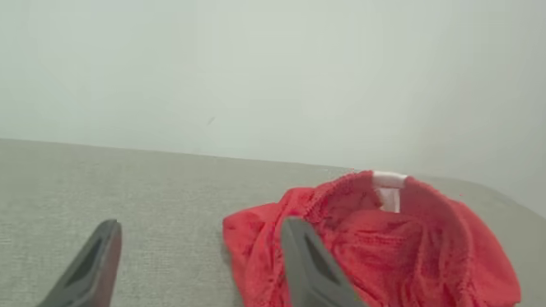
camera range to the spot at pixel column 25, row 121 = 529mm.
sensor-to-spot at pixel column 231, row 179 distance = 436mm.
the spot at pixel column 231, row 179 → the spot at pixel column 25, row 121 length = 329mm.
